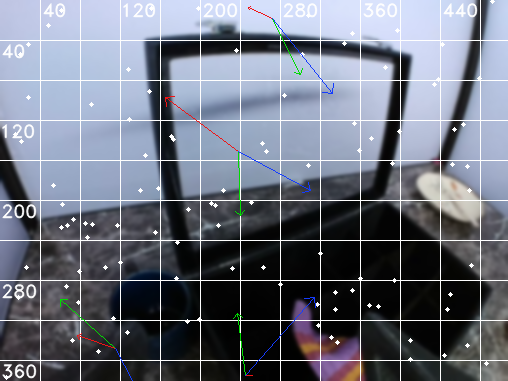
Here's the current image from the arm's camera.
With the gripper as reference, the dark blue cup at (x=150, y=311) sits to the left.
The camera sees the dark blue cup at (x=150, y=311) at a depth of 32 centimeters.
